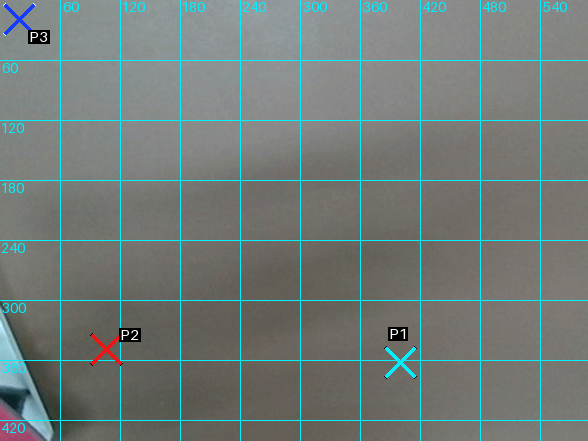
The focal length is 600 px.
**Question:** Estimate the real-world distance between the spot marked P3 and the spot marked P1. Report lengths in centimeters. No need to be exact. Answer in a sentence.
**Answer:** I'd say 42 centimeters.

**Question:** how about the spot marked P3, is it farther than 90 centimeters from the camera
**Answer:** no

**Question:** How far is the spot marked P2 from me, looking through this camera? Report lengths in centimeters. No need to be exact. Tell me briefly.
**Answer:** About 54 centimeters from the camera.

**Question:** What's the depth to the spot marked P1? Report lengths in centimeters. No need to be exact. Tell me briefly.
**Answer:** Maybe 55 centimeters.

